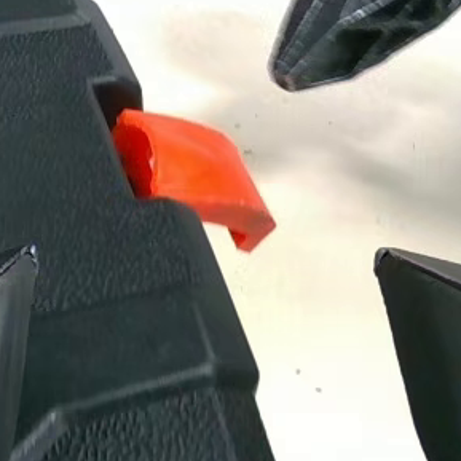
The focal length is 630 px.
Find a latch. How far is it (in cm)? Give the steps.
Pixel: (198, 176)
Endpoints: (114, 131), (269, 210)
Size in the image = √((269 - 114)² + (210 - 131)²) = 174 px
Actual size ≈ 3.8 cm
Depth = focal length · actual size / size in the image = 630 · 3.8 / 174 = 13.8 cm
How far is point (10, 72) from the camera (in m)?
0.141
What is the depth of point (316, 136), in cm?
21.2
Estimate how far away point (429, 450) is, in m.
0.085
